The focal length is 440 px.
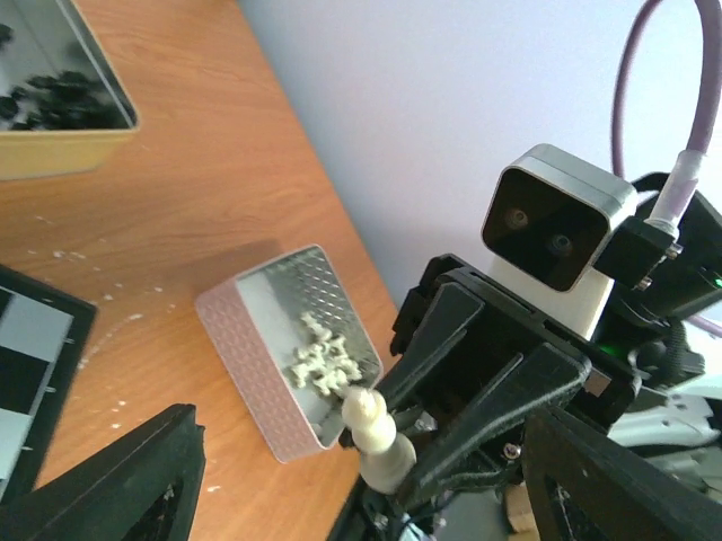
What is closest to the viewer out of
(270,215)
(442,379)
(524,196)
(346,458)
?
(524,196)

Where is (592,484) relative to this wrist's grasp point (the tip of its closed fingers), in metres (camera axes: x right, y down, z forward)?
(0.037, 0.000, -0.024)

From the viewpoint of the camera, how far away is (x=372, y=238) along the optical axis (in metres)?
0.808

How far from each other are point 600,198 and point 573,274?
31 millimetres

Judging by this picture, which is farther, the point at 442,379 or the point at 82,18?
the point at 82,18

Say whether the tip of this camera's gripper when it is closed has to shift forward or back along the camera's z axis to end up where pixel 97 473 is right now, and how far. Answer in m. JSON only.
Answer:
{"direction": "back", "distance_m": 0.030}

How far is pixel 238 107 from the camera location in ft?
1.916

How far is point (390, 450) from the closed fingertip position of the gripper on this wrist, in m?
0.049

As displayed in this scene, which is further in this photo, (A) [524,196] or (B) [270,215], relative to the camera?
(B) [270,215]

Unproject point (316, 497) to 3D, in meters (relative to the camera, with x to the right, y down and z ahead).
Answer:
(-0.039, 0.213, 0.413)

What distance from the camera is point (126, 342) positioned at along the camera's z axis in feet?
1.040

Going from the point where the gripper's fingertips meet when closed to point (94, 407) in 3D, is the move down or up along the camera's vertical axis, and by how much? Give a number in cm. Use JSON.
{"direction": "down", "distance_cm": 5.2}

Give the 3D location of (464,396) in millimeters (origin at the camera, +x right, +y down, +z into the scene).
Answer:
(49, 57, 202)

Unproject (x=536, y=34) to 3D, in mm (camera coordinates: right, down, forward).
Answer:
(266, -353, 650)

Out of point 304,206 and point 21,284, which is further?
point 304,206

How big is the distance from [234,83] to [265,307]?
0.331 metres

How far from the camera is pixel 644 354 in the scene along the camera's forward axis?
9.98 inches

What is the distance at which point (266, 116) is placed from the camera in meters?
0.639

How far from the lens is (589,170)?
6.19 inches

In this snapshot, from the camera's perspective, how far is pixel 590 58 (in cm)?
63.3

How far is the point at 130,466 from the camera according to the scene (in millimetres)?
70

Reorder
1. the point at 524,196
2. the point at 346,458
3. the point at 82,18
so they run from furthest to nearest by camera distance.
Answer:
the point at 346,458 → the point at 82,18 → the point at 524,196

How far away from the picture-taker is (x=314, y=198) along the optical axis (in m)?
0.663

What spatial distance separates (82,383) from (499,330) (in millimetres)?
258

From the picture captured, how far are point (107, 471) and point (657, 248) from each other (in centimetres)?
16.7

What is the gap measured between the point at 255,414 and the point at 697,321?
35.1 cm

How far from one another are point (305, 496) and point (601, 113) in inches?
25.58
